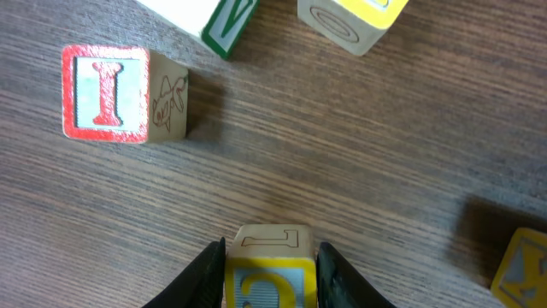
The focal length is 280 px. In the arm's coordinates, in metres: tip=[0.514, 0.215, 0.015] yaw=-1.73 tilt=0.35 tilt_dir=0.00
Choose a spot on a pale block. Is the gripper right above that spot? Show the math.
Pale block: at (270, 257)
Spot straight below the gripper: (270, 255)
Offset right in the image ≈ 0.001 m
Offset up in the image ≈ 0.003 m
Image right, in the arm's axes = (cos(yaw), sin(yaw)) = (cos(-1.73), sin(-1.73)) = (-0.159, -0.987)
Image up, in the arm's axes = (-sin(yaw), cos(yaw)) = (0.987, -0.159)
Move = offset right × image right + offset up × image up = 0.001 × (-0.159, -0.987) + 0.003 × (0.987, -0.159) = (0.003, -0.001) m
Target = tip + move = (0.514, 0.215) + (0.003, -0.001) = (0.517, 0.214) m
Length of the move = √(0.003² + (-0.001)²) = 0.003 m
Lined up (within 0.02 m)? 0.003 < 0.02, so yes
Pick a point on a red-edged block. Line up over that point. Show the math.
Red-edged block: at (124, 84)
Spot straight below the gripper: (270, 255)
Offset right in the image ≈ -0.046 m
Offset up in the image ≈ 0.056 m
Image right, in the arm's axes = (cos(yaw), sin(yaw)) = (cos(-1.73), sin(-1.73)) = (-0.159, -0.987)
Image up, in the arm's axes = (-sin(yaw), cos(yaw)) = (0.987, -0.159)
Move = offset right × image right + offset up × image up = -0.046 × (-0.159, -0.987) + 0.056 × (0.987, -0.159) = (0.063, 0.036) m
Target = tip + move = (0.514, 0.215) + (0.063, 0.036) = (0.577, 0.251) m
Length of the move = √(0.063² + 0.036²) = 0.073 m
Lined up before the move (within 0.02 m)? 0.073 ≥ 0.02, so no
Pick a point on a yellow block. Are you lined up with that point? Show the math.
Yellow block: at (519, 285)
Spot straight below the gripper: (270, 255)
Offset right in the image ≈ 0.089 m
Offset up in the image ≈ -0.014 m
Image right, in the arm's axes = (cos(yaw), sin(yaw)) = (cos(-1.73), sin(-1.73)) = (-0.159, -0.987)
Image up, in the arm's axes = (-sin(yaw), cos(yaw)) = (0.987, -0.159)
Move = offset right × image right + offset up × image up = 0.089 × (-0.159, -0.987) + (-0.014) × (0.987, -0.159) = (-0.028, -0.086) m
Target = tip + move = (0.514, 0.215) + (-0.028, -0.086) = (0.486, 0.129) m
Length of the move = √((-0.028)² + (-0.086)²) = 0.090 m
Lined up (within 0.02 m)? 0.090 ≥ 0.02, so no
